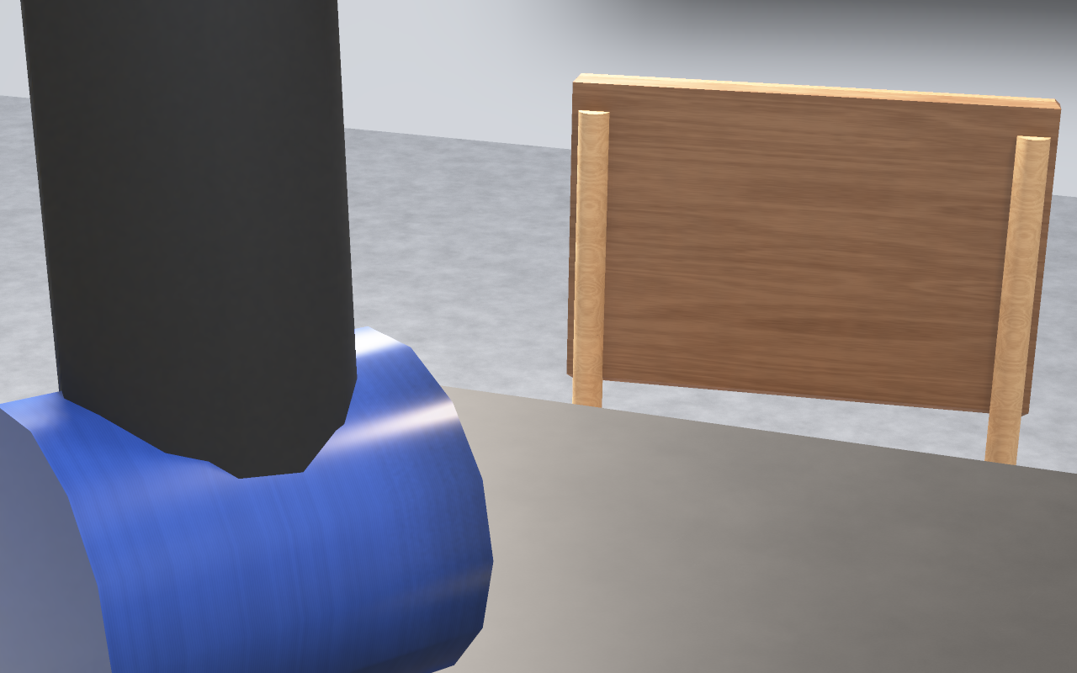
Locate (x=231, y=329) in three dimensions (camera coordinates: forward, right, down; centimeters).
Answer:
(47.8, -7.8, -0.2)

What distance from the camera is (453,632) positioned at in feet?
1.746

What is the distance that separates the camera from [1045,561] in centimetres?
91.2

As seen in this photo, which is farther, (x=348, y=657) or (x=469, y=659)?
(x=469, y=659)

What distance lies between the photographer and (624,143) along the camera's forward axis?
1.665 meters

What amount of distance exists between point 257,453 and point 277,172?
74mm

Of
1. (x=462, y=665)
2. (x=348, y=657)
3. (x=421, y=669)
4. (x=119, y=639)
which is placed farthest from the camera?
(x=462, y=665)

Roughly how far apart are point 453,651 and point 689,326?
1.178 m

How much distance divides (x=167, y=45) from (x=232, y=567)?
0.133m

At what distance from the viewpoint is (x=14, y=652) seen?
0.521m

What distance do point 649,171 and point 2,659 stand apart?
1189 mm

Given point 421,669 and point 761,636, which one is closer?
point 421,669

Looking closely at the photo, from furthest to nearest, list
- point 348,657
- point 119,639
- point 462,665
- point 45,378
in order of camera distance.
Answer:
point 45,378
point 462,665
point 348,657
point 119,639

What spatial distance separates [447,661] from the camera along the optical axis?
55.0cm

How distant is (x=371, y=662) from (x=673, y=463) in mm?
519

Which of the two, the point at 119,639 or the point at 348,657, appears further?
the point at 348,657

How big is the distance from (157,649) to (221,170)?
12.1 cm

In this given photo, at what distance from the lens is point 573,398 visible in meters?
1.746

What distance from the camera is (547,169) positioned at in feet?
15.895

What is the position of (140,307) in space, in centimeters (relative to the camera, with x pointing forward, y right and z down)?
(47.5, -10.1, -0.7)

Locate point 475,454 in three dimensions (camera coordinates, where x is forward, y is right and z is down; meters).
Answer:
(1.029, -0.035, 0.065)

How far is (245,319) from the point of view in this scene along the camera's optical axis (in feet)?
1.572

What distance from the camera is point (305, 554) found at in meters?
0.492
